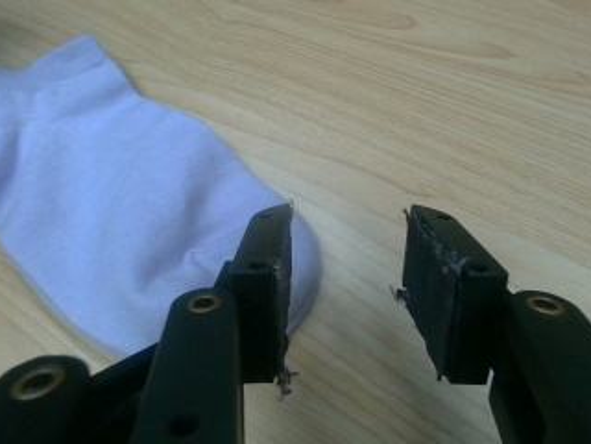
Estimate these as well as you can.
Tell me how far into the scene the sock near (106, 206) sits, measured from the camera. Use inches.

Approx. 6.1 inches

How much is the distance from the spot at pixel (518, 376) to the sock near (106, 206) (inches)?

Approx. 5.7 inches

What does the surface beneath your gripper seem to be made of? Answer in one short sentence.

It seems to be made of wood, or a wood-look laminate.

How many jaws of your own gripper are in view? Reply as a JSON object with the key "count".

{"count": 2}

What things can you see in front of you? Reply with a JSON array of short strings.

["pale lavender-blue cloth item, like a sock", "wood-grain surface", "black gripper jaws"]

Which one is deeper in the image, the spot at pixel (176, 49) or the spot at pixel (204, 141)?

The spot at pixel (176, 49)

